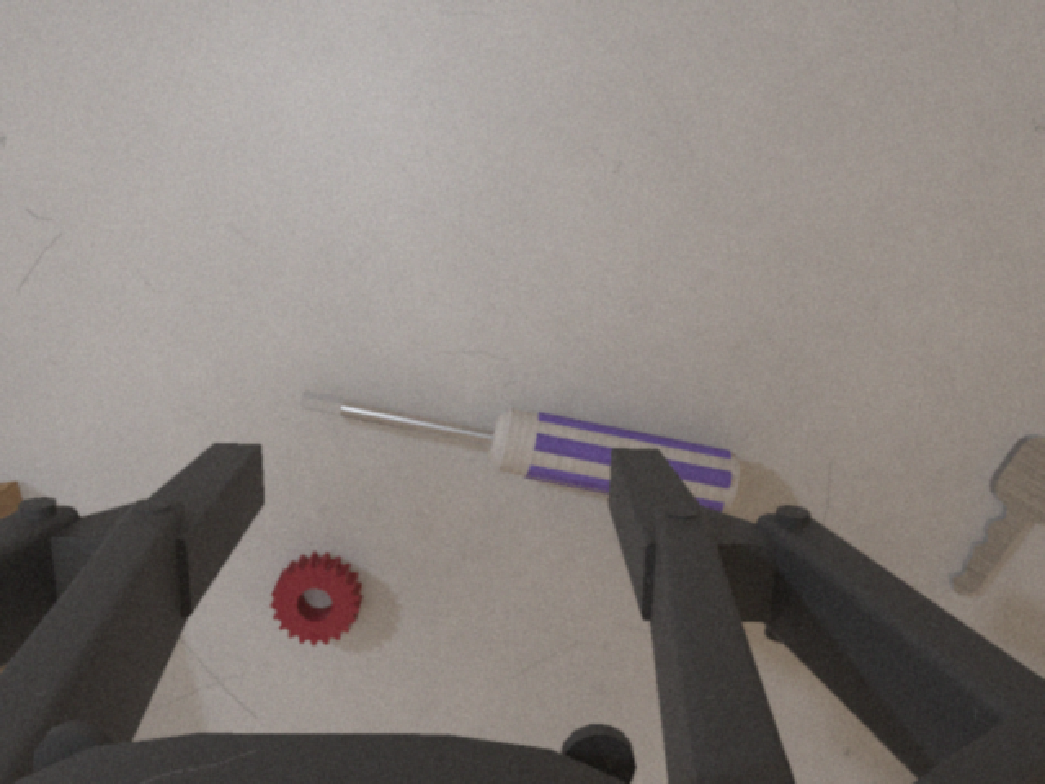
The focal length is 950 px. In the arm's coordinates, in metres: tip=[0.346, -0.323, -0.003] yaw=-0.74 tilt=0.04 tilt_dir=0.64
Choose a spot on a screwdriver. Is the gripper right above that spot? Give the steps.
Screwdriver: pixel (560, 448)
Where the gripper would land: (455, 378)
Gap right in the image ≈ 0.027 m
Gap up in the image ≈ -0.013 m
Image right, in the arm's axes = (cos(yaw), sin(yaw)) = (cos(-0.74), sin(-0.74)) = (0.738, -0.674)
Image up, in the arm's axes = (-sin(yaw), cos(yaw)) = (0.674, 0.738)
Move = gap right × image right + gap up × image up = 0.027 × (0.738, -0.674) + (-0.013) × (0.674, 0.738) = (0.011, -0.028) m
New position = tip + move = (0.346, -0.323) + (0.011, -0.028) = (0.357, -0.351) m
Length of the move = √(0.011² + (-0.028)²) = 0.030 m
Lined up (within 0.02 m)? 0.030 ≥ 0.02, so no
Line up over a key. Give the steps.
Key: pixel (1018, 508)
Where the gripper would land: (455, 378)
Gap right in the image ≈ 0.151 m
Gap up in the image ≈ -0.034 m
Image right, in the arm's axes = (cos(yaw), sin(yaw)) = (cos(-0.74), sin(-0.74)) = (0.738, -0.674)
Image up, in the arm's axes = (-sin(yaw), cos(yaw)) = (0.674, 0.738)
Move = gap right × image right + gap up × image up = 0.151 × (0.738, -0.674) + (-0.034) × (0.674, 0.738) = (0.089, -0.127) m
New position = tip + move = (0.346, -0.323) + (0.089, -0.127) = (0.435, -0.450) m
Length of the move = √(0.089² + (-0.127)²) = 0.155 m
Lined up before moving (within 0.02 m)? 0.155 ≥ 0.02, so no
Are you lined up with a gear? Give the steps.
Gear: pixel (307, 614)
Where the gripper would land: (455, 378)
Gap right in the image ≈ -0.038 m
Gap up in the image ≈ -0.063 m
Image right, in the arm's axes = (cos(yaw), sin(yaw)) = (cos(-0.74), sin(-0.74)) = (0.738, -0.674)
Image up, in the arm's axes = (-sin(yaw), cos(yaw)) = (0.674, 0.738)
Move = gap right × image right + gap up × image up = -0.038 × (0.738, -0.674) + (-0.063) × (0.674, 0.738) = (-0.071, -0.021) m
New position = tip + move = (0.346, -0.323) + (-0.071, -0.021) = (0.275, -0.344) m
Length of the move = √((-0.071)² + (-0.021)²) = 0.074 m
Lined up (within 0.02 m)? 0.074 ≥ 0.02, so no
